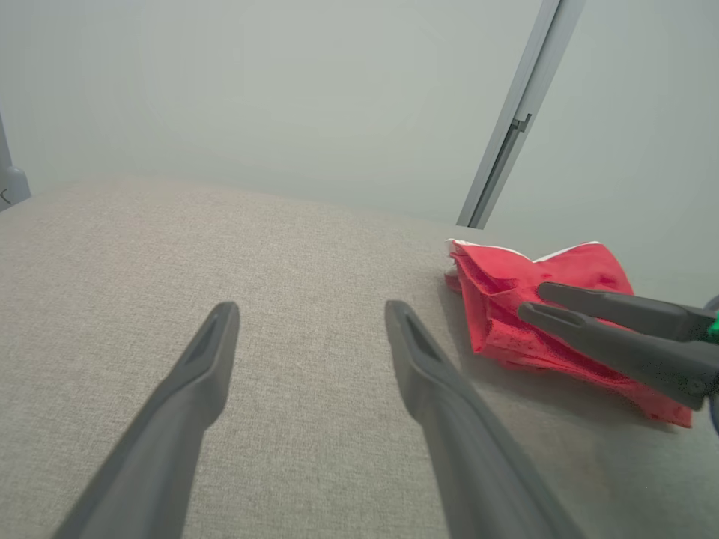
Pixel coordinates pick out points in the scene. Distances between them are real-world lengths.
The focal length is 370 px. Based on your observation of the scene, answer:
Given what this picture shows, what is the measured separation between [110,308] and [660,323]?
32.4 centimetres

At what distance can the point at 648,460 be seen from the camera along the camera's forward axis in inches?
9.18

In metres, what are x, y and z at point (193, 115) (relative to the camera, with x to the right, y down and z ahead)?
(-0.311, -0.289, 0.667)

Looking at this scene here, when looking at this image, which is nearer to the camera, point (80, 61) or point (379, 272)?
point (379, 272)

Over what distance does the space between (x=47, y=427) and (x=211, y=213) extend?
0.857ft

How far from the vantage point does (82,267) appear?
10.23 inches

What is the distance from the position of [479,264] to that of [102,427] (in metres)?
0.26

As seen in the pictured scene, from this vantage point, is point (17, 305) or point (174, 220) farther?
point (174, 220)

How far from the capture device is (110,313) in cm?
22.6

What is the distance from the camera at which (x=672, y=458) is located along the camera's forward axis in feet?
0.78

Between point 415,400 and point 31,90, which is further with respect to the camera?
point 31,90

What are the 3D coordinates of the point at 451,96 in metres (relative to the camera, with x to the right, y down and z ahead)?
(0.168, -0.318, 0.711)

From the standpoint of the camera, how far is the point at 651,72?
72.3 centimetres

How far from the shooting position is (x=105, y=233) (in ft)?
1.00

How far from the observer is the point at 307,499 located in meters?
0.17

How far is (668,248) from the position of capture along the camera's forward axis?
36.17 inches

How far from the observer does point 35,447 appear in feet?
0.50

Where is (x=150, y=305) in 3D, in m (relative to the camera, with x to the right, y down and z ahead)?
(-0.145, 0.025, 0.240)

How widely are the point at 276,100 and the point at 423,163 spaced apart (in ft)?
1.02

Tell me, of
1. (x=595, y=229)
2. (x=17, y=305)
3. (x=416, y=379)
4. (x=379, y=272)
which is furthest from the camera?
(x=595, y=229)

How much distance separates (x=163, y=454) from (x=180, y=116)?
750 millimetres

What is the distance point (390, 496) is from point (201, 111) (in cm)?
70.6

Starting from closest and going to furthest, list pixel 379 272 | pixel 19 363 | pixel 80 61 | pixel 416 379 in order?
pixel 416 379
pixel 19 363
pixel 379 272
pixel 80 61
